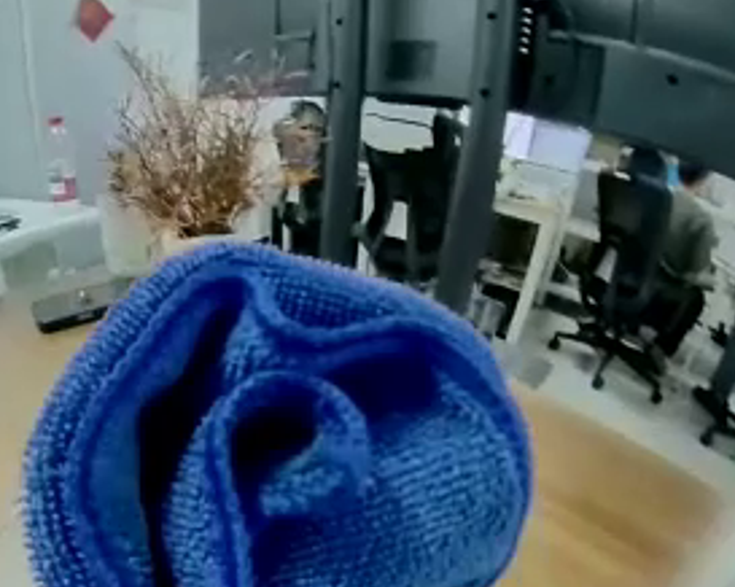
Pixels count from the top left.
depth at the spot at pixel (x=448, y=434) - 7.1 centimeters
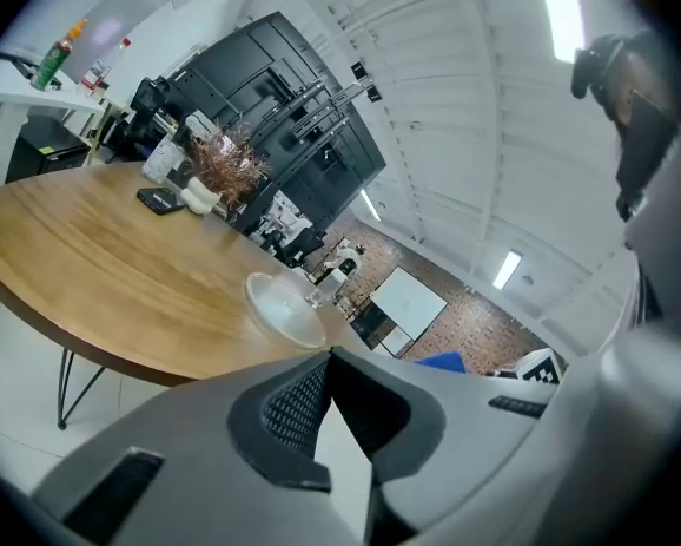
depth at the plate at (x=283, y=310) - 41.2 centimeters
